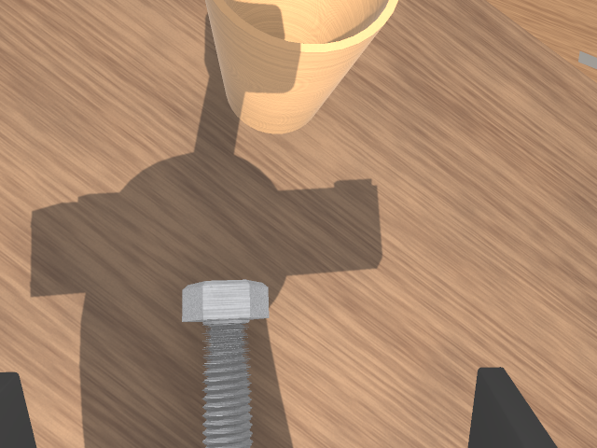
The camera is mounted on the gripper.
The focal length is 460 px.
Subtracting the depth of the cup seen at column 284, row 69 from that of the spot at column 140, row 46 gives 0.071m.
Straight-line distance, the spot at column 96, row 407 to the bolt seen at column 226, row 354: 0.061m.
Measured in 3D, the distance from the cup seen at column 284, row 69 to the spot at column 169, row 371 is 0.134m.
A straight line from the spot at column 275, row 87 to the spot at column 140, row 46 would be 0.097m long.
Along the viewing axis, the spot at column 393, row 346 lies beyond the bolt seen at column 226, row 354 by 0.035m.
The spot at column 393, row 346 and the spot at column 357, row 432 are 0.041m apart.
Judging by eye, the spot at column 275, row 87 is 0.178m from the camera.
